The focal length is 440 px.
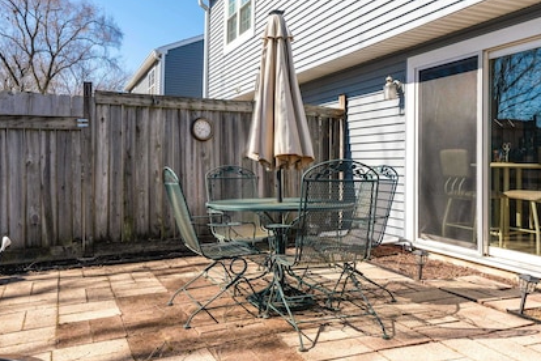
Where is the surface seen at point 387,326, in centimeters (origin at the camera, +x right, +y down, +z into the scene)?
(72, 90, 276)

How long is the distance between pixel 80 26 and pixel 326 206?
16123 millimetres

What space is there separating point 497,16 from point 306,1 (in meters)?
3.07

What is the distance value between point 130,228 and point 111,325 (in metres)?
2.26

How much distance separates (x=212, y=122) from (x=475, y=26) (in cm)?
298

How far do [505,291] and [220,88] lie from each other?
24.6ft

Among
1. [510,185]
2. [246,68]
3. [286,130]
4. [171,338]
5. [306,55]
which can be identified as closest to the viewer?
[171,338]

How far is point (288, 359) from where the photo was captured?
2246 millimetres

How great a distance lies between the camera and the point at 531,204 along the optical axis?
401 cm

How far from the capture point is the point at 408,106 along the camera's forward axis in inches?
200

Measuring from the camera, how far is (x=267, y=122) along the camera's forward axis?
3.53m

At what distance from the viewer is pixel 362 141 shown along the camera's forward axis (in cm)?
595

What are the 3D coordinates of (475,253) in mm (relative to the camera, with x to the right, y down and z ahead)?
(1972, 700, 4328)

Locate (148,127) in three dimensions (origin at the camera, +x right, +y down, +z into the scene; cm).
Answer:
(-139, -60, 500)

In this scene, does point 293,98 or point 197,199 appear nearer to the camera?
point 293,98

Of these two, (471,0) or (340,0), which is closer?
(471,0)

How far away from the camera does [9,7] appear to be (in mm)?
14541

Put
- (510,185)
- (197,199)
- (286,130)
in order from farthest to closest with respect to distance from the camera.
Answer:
(197,199), (510,185), (286,130)

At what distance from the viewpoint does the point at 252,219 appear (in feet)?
14.0

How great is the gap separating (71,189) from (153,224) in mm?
957

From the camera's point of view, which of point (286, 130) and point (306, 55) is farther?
point (306, 55)

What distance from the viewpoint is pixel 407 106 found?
511 cm

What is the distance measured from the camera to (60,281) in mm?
3817
